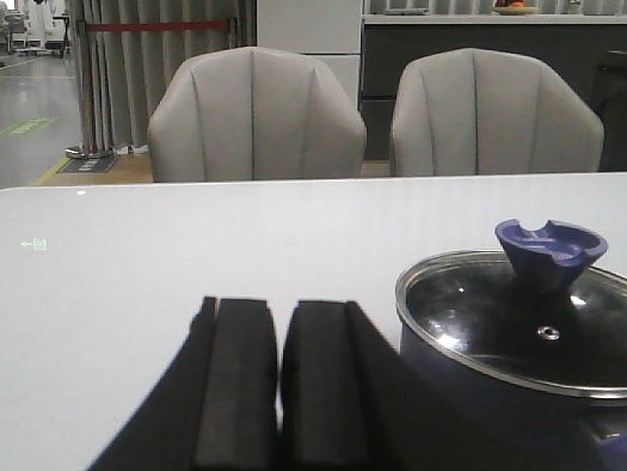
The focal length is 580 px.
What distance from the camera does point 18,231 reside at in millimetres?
706

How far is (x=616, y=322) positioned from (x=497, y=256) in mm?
99

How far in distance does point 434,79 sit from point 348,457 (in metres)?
1.369

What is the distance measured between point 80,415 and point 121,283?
7.79 inches

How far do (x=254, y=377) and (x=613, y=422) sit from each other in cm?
26.7

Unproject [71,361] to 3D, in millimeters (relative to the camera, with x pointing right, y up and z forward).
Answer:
(-190, -98, 460)

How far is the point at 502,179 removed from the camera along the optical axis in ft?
3.118

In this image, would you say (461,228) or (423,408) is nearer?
(423,408)

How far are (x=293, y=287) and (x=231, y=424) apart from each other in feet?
1.663

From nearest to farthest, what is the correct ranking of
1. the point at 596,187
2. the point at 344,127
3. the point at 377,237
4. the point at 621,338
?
the point at 621,338
the point at 377,237
the point at 596,187
the point at 344,127

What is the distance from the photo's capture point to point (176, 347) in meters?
0.482

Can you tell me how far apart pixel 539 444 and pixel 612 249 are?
455 mm

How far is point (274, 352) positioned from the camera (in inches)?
3.84

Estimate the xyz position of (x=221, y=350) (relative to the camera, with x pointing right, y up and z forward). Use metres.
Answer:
(-0.015, -0.018, 0.093)

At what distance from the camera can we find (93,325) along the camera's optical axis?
1.673 ft

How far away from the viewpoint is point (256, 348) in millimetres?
95

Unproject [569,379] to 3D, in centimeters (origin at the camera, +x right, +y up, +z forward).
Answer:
(12.6, -7.1, 30.3)

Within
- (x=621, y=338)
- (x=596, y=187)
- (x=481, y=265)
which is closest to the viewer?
(x=621, y=338)

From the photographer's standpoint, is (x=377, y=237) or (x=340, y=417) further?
(x=377, y=237)

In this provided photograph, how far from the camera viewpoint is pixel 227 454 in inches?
2.92

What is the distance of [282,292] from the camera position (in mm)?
576

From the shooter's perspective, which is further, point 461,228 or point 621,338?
point 461,228

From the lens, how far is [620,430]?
0.293 m
